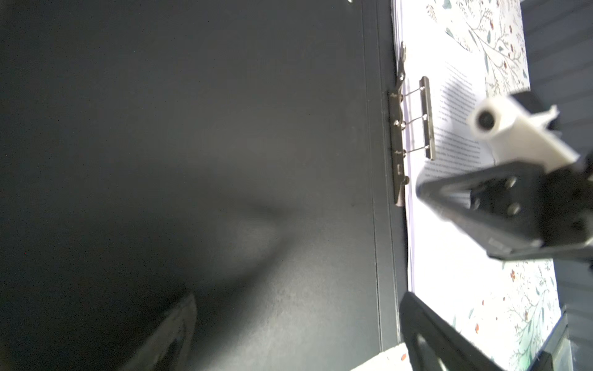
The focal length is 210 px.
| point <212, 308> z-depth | 99 millimeters |
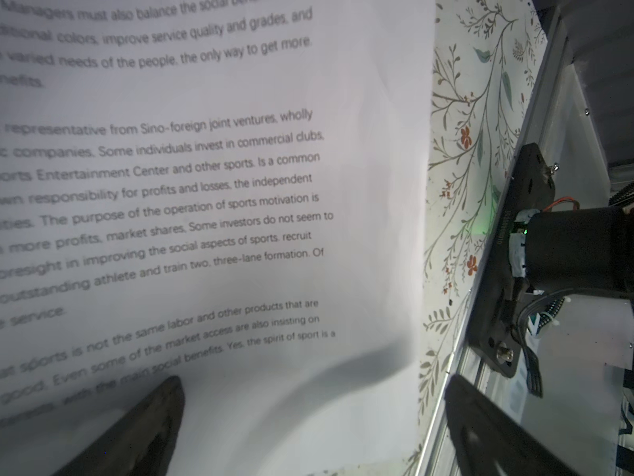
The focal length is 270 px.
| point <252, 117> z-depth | 107 millimeters |
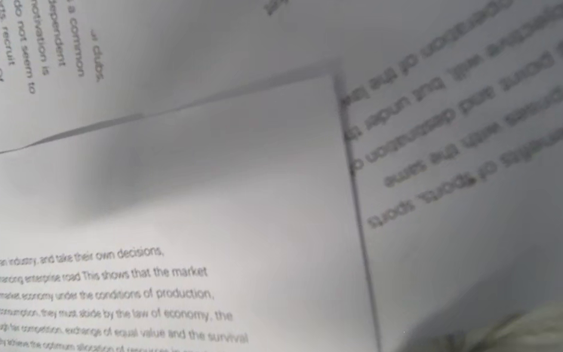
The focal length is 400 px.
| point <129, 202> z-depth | 111 millimeters |
